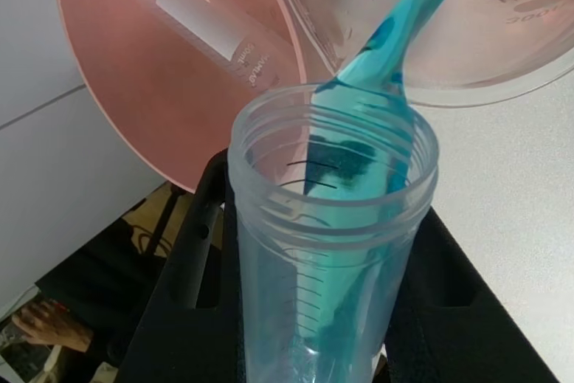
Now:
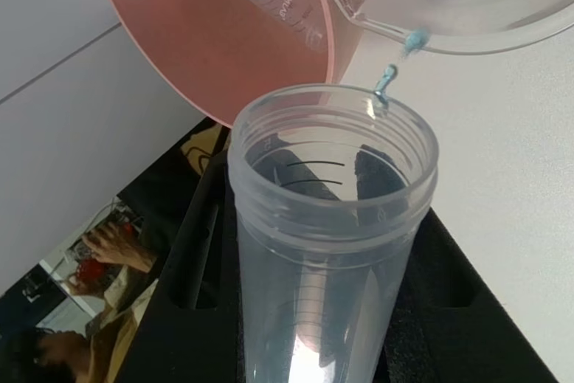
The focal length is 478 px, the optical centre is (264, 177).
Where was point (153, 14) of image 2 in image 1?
[118, 76]
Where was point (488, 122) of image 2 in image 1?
[444, 193]
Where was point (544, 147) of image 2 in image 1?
[499, 219]
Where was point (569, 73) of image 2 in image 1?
[520, 147]
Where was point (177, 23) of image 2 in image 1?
[142, 87]
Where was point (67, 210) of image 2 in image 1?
out of view
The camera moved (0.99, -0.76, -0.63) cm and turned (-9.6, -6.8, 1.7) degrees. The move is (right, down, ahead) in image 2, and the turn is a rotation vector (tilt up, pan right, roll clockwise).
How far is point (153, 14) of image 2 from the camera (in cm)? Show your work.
Match in image 1: (118, 76)
Lens distortion: small
Corrected for the turn = (118, 76) rotated by (9.6, 6.8, -1.7) degrees = (168, -3)
Parallax in y = -3 - 14 = -17 px
Pixels from centre = -3 - 177 = -180 px
Depth = (focal length * move down - pixels from centre * move ahead) / parallax = (478 * (-0.76) - (-180) * (-0.63)) / (-17) = (-363.28 - 113.4) / (-17) = -476.68 / (-17) = 28.0 cm
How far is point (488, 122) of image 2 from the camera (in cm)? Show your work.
Match in image 1: (444, 193)
Lens distortion: small
Corrected for the turn = (444, 193) rotated by (9.6, 6.8, -1.7) degrees = (514, 104)
Parallax in x = 514 - 488 = 26 px
Pixels from centre = 514 - 264 = 250 px
Depth = (focal length * move right - pixels from centre * move ahead) / parallax = (478 * 0.99 - 250 * (-0.63)) / 26 = (473.22 - (-157.5)) / 26 = 630.72 / 26 = 24.3 cm
